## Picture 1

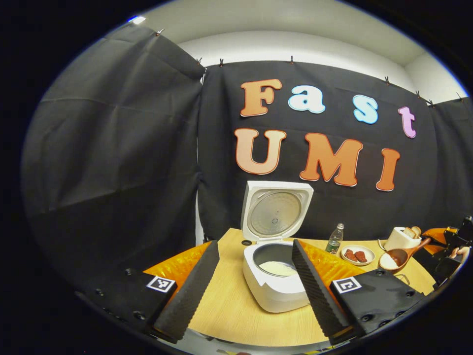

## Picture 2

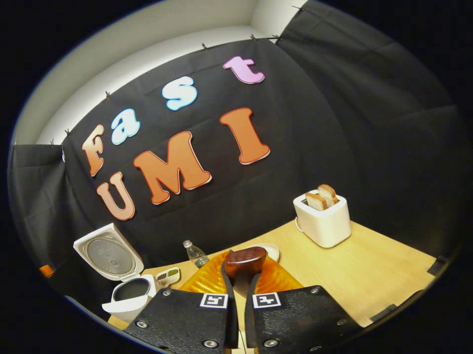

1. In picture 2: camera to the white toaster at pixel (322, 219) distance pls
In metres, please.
0.377
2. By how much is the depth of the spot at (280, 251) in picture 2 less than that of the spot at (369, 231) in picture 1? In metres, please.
0.185
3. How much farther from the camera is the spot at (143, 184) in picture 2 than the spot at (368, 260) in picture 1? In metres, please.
0.292
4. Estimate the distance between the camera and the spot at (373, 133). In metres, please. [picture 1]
0.644
